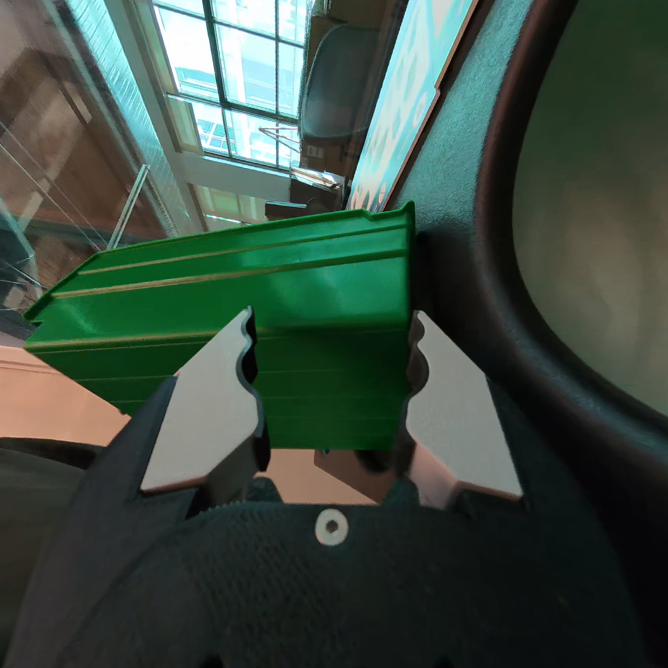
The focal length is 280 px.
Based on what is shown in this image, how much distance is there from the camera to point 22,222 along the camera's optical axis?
2.31 metres

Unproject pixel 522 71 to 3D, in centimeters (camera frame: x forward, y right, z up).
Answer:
(12.8, 8.6, 12.0)

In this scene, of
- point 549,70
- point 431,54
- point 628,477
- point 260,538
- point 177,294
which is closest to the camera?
point 260,538

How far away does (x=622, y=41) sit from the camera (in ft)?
0.32

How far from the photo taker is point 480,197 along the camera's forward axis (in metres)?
0.14

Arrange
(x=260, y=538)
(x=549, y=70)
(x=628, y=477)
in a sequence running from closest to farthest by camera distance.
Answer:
(x=260, y=538), (x=628, y=477), (x=549, y=70)

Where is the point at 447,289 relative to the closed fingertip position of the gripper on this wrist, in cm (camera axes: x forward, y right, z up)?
(0.8, 6.5, 1.1)

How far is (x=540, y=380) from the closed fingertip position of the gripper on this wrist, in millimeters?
96

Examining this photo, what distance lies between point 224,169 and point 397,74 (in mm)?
4620

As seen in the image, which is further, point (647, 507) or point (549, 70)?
point (549, 70)

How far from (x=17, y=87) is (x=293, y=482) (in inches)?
133.49

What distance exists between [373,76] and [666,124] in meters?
0.56

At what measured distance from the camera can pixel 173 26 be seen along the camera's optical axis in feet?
9.22

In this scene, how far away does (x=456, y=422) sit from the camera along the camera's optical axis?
74 millimetres

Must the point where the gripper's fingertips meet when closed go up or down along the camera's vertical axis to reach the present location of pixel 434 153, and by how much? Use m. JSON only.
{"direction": "up", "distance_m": 0.115}

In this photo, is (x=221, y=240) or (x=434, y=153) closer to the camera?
(x=434, y=153)

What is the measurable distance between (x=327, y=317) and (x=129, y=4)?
4.21 m

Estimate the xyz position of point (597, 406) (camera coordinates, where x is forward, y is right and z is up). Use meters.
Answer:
(0.079, 0.074, -0.021)

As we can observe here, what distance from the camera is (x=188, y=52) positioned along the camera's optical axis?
299.7 cm

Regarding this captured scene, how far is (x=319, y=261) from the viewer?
0.17 m

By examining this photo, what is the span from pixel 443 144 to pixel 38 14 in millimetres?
3371

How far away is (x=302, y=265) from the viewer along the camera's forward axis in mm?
175

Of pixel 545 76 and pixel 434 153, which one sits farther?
pixel 434 153

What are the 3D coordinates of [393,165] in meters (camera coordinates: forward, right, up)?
(0.282, 0.060, 0.170)

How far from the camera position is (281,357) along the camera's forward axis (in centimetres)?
15.7

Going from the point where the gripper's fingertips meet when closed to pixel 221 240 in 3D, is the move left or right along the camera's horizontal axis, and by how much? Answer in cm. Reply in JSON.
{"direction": "left", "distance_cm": 9.1}
